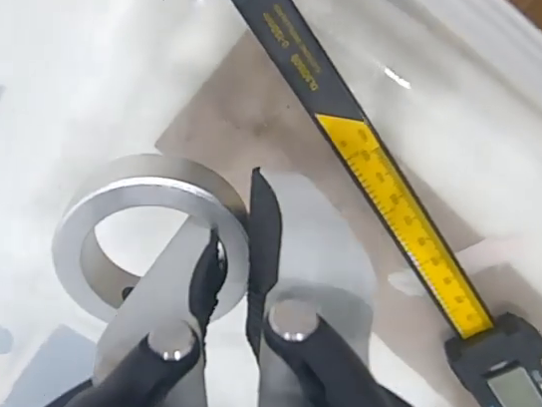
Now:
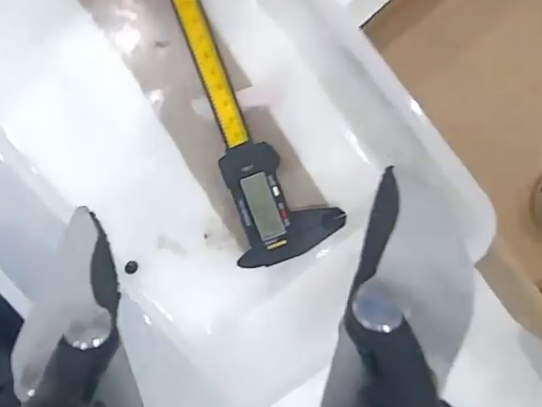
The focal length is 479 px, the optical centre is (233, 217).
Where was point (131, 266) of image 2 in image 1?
out of view
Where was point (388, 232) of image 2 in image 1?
moved
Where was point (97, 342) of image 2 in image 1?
on the gripper
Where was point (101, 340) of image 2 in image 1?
on the gripper
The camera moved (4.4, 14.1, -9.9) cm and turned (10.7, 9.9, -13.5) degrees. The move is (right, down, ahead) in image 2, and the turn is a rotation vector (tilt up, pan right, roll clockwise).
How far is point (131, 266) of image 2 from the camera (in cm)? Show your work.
Same point in image 1: out of view, so can't triangulate
Depth ≈ 31.3 cm
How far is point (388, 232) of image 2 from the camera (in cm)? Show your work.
Same point in image 1: it moved, so can't triangulate
Depth ≈ 9.6 cm
